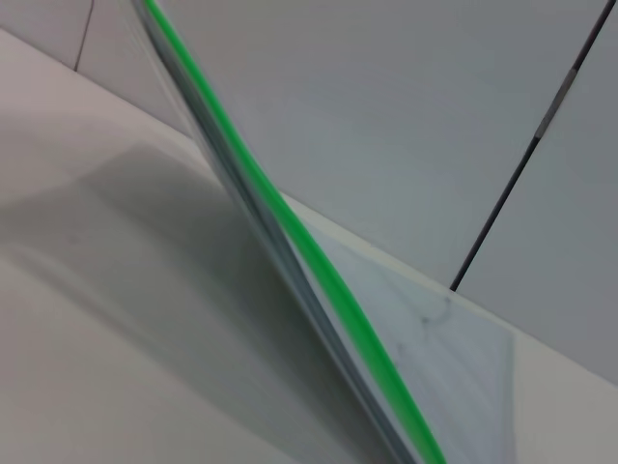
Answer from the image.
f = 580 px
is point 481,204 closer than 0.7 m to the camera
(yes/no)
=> yes
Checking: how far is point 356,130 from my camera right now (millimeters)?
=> approximately 434 mm
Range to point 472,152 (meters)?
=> approximately 0.397 m
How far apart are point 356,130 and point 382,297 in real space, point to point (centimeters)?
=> approximately 12.4 cm
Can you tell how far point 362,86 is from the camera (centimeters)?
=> approximately 42.3 cm
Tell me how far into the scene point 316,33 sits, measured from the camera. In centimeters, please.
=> approximately 43.2 cm
